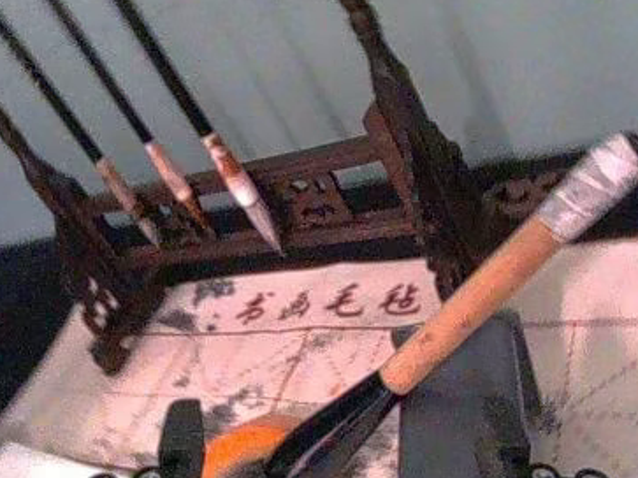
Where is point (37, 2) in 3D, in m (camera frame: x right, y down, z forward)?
(-0.215, -0.181, 0.515)

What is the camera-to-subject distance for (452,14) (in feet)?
1.33

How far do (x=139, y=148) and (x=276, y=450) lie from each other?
376 millimetres

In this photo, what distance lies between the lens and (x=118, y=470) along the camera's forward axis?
40.3cm

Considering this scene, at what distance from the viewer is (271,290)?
464mm

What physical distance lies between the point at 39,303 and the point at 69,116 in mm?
303

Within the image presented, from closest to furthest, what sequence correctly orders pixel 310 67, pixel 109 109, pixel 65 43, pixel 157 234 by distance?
pixel 157 234 → pixel 310 67 → pixel 65 43 → pixel 109 109

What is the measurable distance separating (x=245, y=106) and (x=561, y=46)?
0.23 m

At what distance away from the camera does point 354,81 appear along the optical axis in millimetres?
463

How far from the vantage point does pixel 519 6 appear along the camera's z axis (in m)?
0.39

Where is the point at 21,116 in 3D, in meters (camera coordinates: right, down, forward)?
(-0.271, -0.112, 0.619)

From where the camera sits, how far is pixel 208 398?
41.2 centimetres

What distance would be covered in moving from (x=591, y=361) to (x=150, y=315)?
0.31 m

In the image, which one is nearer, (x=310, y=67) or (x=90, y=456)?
(x=90, y=456)

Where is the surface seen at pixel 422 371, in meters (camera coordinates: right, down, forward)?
(0.036, 0.046, 0.242)

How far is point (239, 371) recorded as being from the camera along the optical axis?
1.366ft

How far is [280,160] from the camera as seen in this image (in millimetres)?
360

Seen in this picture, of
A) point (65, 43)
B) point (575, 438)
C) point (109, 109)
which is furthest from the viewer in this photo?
point (109, 109)

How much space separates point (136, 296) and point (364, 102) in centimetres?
21.1

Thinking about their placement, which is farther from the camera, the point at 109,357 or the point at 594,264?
the point at 109,357

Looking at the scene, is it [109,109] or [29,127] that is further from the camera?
[29,127]

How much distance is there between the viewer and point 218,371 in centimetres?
42.7

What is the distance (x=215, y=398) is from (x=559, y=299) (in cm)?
20.1
